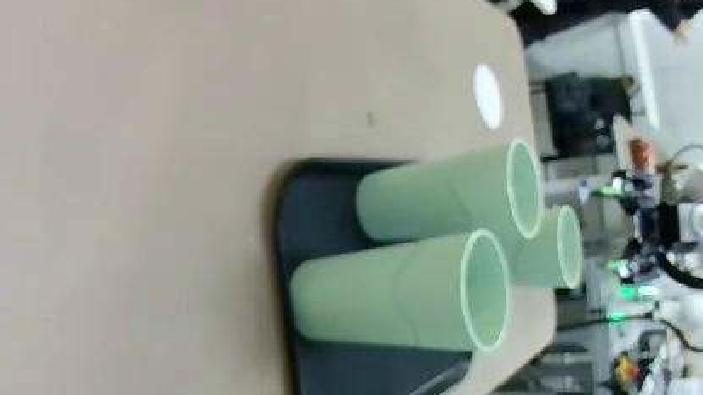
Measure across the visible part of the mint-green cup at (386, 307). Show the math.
Physical size ≈ 17.6 cm
Endpoints: (297, 323), (509, 286)
Size in pixels = √((509 − 297)² + (323 − 286)²) = 215 px
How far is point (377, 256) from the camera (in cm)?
46.7
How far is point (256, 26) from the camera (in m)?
0.587
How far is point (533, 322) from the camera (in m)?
1.001
